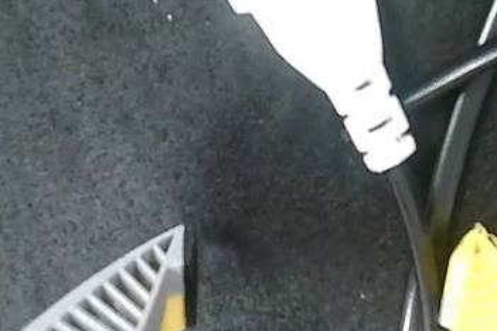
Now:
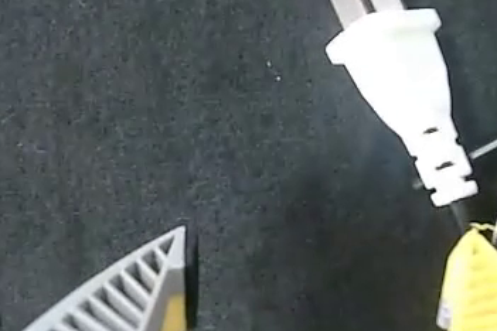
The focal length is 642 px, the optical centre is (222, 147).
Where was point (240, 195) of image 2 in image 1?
[147, 164]
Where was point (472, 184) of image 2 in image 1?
[409, 141]
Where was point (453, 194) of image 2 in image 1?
[392, 162]
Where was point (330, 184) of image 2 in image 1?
[249, 142]
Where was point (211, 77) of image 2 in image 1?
[86, 23]
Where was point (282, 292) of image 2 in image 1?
[211, 262]
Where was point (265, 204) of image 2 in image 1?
[178, 171]
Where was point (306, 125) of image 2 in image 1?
[212, 75]
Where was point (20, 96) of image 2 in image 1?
out of view
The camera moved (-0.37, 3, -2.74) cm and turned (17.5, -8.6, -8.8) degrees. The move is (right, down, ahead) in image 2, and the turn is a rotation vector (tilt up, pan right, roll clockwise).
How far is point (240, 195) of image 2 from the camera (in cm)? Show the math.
Match in image 1: (147, 164)
Lens distortion: small
Corrected for the turn = (147, 164) rotated by (-17.5, 8.6, 8.8) degrees = (225, 362)
Parallax in y = 362 - 195 = 167 px
Pixels from centre = 362 - 147 = 215 px
Depth = (focal length * move down - pixels from centre * move ahead) / parallax = (642 * 3 - 215 * (-2.74)) / 167 = (1926 - (-589.1)) / 167 = 2515.1 / 167 = 15.1 cm
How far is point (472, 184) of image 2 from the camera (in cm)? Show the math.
Match in image 1: (409, 141)
Lens distortion: small
Corrected for the turn = (409, 141) rotated by (-17.5, 8.6, 8.8) degrees = (516, 389)
Parallax in y = 389 - 184 = 205 px
Pixels from centre = 389 - 147 = 242 px
Depth = (focal length * move down - pixels from centre * move ahead) / parallax = (642 * 3 - 242 * (-2.74)) / 205 = (1926 - (-663.08)) / 205 = 2589.08 / 205 = 12.6 cm
